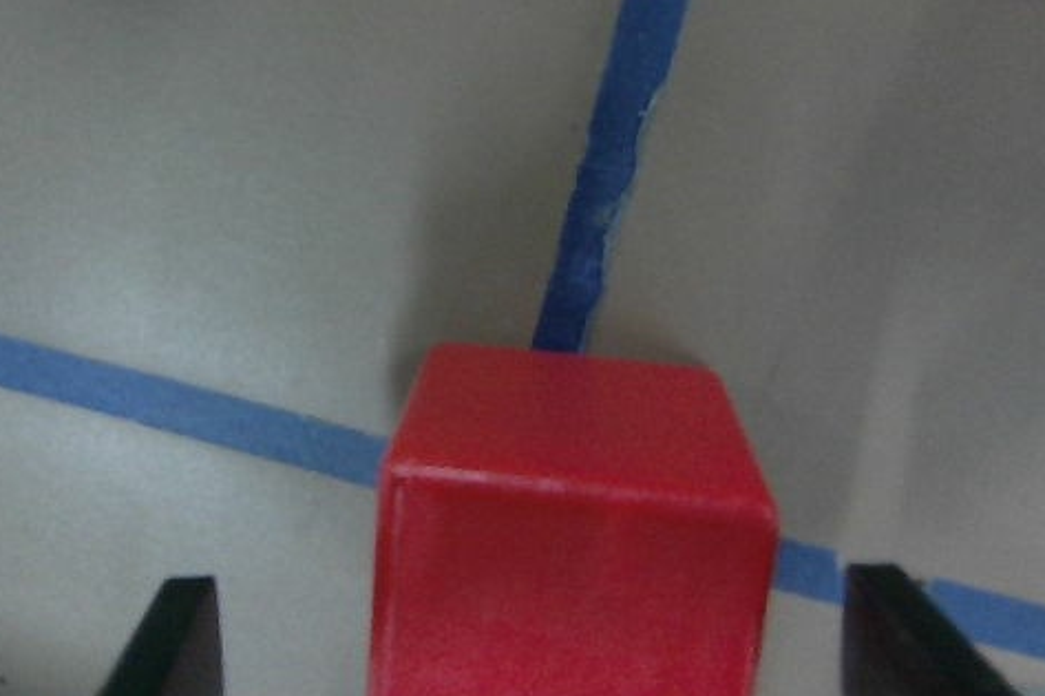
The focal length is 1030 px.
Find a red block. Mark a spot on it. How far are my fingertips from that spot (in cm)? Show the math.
Where the fingertips would meet: pixel (524, 593), depth ~ 16.0 cm
Red block: pixel (579, 542), depth ~ 12.8 cm
Forward = object depth - fingertip depth = 12.8 - 16.0 = -3.2 cm
Right of the fingertips ~ 0.5 cm
Down from the fingertips ~ -1.8 cm
Distance = sqrt(forward**2 + right**2 + down**2) = sqrt((-3.2)**2 + 0.5**2 + (-1.8)**2) = 3.7 cm
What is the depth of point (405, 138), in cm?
16.7
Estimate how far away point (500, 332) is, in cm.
17.2
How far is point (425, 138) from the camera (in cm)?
16.7
